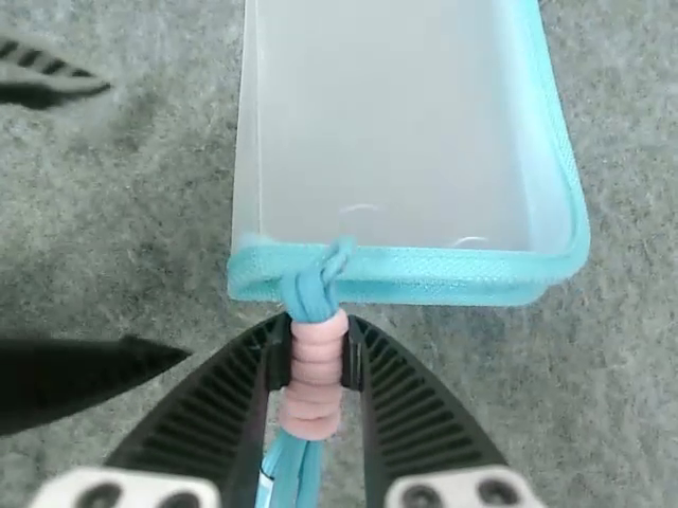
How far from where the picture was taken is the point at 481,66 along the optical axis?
9.69 inches

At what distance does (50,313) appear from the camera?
213 mm

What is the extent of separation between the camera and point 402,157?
9.38 inches

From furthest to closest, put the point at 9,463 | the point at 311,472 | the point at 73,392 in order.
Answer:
1. the point at 9,463
2. the point at 311,472
3. the point at 73,392

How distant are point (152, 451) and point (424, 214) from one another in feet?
0.59

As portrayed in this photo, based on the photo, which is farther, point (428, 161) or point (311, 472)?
point (428, 161)

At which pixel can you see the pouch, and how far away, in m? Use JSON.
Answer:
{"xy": [392, 128], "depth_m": 0.238}

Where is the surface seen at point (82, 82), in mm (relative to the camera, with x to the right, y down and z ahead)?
(-61, -39, 109)

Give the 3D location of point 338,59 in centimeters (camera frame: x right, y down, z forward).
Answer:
(-0.5, -9.5, 23.4)

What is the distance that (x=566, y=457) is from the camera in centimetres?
24.6

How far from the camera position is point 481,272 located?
7.53 inches

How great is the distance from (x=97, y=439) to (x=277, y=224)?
0.413 feet

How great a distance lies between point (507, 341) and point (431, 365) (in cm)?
4.2

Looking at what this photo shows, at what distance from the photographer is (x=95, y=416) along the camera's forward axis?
216mm

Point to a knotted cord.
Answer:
[308,277]

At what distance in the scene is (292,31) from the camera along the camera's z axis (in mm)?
231

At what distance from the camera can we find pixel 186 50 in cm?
22.3

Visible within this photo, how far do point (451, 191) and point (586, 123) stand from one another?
8.4cm

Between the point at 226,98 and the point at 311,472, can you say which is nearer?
the point at 311,472
